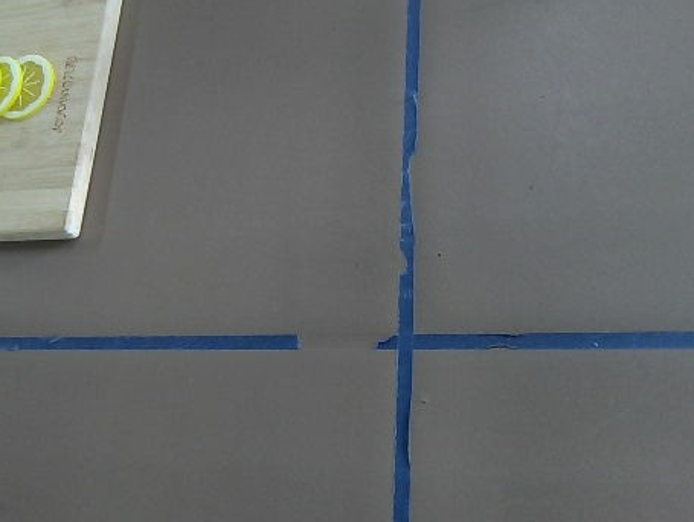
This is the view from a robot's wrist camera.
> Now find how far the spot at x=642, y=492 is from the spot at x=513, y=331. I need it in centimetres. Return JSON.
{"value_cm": 11.3}
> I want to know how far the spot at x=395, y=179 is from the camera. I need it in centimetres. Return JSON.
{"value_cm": 49.2}
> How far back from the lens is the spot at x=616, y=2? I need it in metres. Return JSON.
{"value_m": 0.494}
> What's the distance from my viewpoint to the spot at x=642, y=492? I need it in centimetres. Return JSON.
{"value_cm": 39.7}
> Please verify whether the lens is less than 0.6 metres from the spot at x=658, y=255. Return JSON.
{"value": true}
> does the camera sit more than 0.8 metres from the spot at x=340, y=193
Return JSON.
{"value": false}
